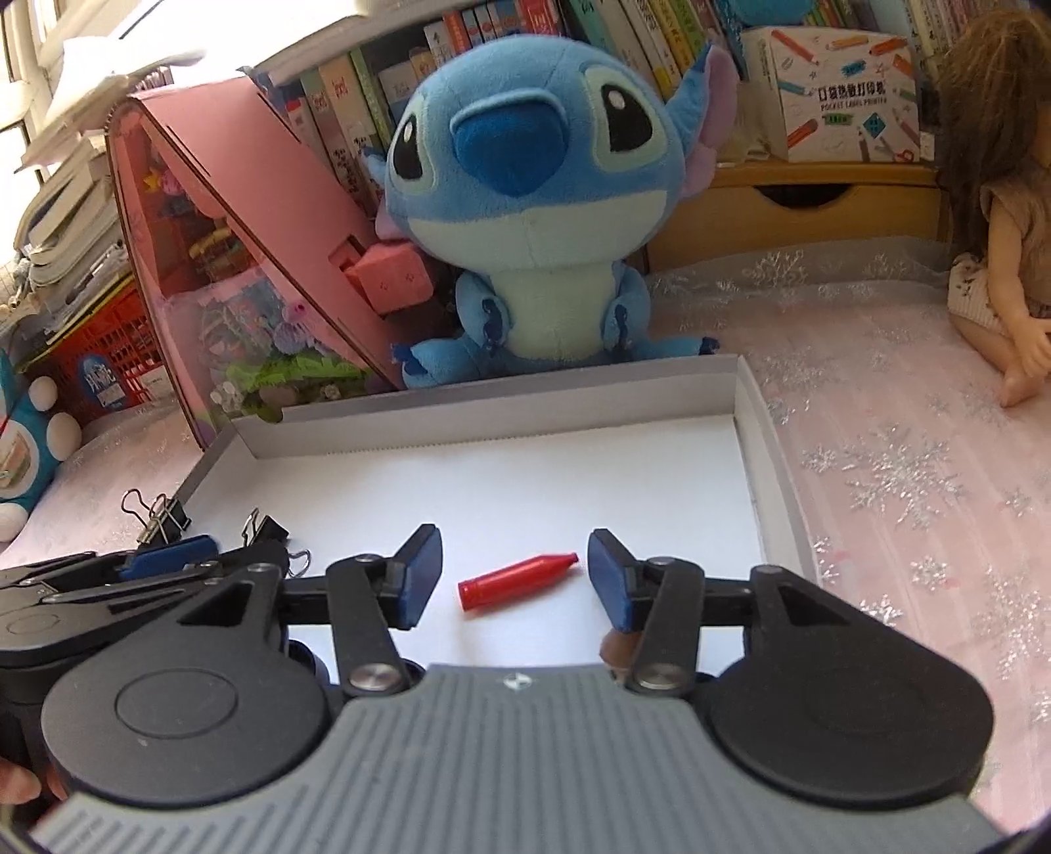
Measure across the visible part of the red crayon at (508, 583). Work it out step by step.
True size ≈ 4.5 cm
Edges: (460, 599), (578, 560)
Size in pixels = sqrt((578 - 460)^2 + (599 - 560)^2) = 124 px
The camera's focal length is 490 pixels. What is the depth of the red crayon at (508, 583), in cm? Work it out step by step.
Distance = focal length * true size / size in pixels = 490 * 4.5 / 124 = 17.8 cm
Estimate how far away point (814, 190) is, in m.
0.26
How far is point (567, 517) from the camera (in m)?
0.20
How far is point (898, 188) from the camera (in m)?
0.23
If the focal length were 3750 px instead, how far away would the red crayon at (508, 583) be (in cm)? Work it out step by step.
Distance = focal length * true size / size in pixels = 3750 * 4.5 / 124 = 136.1 cm
